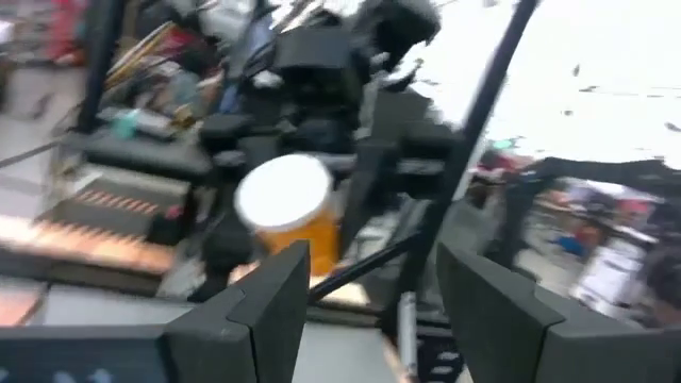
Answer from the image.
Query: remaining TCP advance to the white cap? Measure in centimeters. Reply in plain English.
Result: The white cap lies ahead of the gripper tips, along the gripper axis, by 6.6 cm.
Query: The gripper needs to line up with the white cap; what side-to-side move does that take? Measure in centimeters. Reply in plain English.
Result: I need to move sideways to line up with the white cap, and the move is 4.0 cm to the left.
